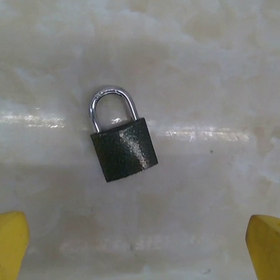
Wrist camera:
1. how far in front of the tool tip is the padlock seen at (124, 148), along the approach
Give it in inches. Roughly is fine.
2
